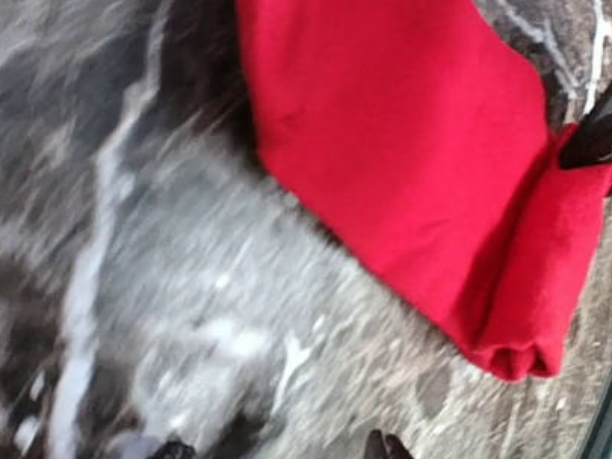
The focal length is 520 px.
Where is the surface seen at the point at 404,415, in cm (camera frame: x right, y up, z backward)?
(2.7, -5.1, -13.4)

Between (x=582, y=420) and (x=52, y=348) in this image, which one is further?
(x=582, y=420)

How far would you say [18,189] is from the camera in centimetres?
7.7

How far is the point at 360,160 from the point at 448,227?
32 millimetres

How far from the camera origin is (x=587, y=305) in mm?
192

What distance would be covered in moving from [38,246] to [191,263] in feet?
0.095

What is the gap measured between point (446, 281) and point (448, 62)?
0.053 meters

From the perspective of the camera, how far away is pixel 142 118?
0.088 metres

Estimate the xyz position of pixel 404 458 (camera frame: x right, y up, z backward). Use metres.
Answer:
(0.017, -0.039, -0.081)

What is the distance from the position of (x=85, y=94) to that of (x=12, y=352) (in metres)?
0.047

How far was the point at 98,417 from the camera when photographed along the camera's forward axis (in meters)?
0.089

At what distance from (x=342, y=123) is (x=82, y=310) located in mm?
63

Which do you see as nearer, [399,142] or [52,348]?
[52,348]

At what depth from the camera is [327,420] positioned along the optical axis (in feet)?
0.391

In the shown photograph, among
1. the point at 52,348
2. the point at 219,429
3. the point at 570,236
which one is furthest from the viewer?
the point at 570,236

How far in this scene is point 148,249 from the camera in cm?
9.2

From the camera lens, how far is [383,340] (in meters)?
0.127

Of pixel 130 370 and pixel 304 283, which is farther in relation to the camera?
pixel 304 283

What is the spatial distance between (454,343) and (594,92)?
0.402 feet

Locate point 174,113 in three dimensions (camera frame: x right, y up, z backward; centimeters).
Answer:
(-2.4, 2.1, -9.2)

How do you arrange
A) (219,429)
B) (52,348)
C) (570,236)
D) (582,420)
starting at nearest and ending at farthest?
(52,348) < (219,429) < (570,236) < (582,420)

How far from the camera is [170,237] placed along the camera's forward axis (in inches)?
3.69

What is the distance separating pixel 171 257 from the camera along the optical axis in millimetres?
94
